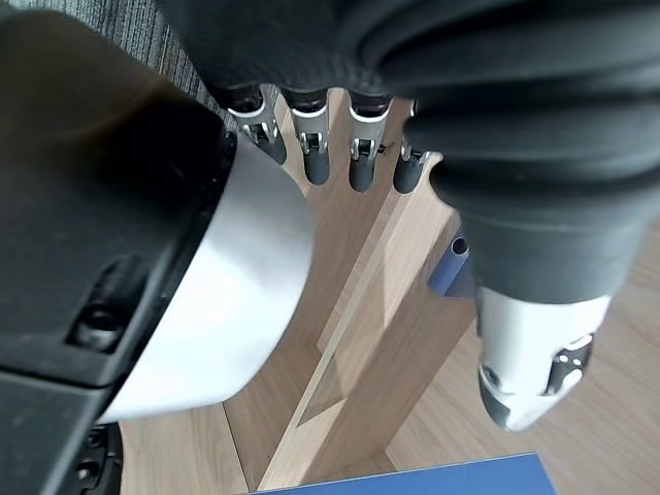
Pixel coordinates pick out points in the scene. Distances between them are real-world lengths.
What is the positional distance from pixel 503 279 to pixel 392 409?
0.676 metres

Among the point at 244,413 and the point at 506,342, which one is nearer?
the point at 506,342

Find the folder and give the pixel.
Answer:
(434, 482)

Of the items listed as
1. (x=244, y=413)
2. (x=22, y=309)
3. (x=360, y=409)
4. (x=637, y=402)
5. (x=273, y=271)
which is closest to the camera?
(x=22, y=309)

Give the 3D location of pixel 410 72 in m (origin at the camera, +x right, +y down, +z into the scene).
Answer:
(0.012, -0.033, 0.055)

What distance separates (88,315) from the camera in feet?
0.187

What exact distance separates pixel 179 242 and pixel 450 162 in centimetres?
5.4

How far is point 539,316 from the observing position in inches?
2.39

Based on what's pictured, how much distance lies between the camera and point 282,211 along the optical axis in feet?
0.269

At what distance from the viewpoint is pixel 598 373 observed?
47.5cm

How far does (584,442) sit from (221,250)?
25.06 inches

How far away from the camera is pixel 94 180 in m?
0.054

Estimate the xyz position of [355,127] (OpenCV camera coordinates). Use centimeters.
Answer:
(0.8, -6.6, 15.2)

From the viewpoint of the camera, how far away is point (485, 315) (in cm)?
7.1

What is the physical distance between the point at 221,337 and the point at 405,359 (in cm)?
52.8

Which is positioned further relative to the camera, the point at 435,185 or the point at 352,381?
the point at 352,381

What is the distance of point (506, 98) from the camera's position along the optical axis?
0.047m

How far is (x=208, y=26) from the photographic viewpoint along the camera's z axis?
65 mm
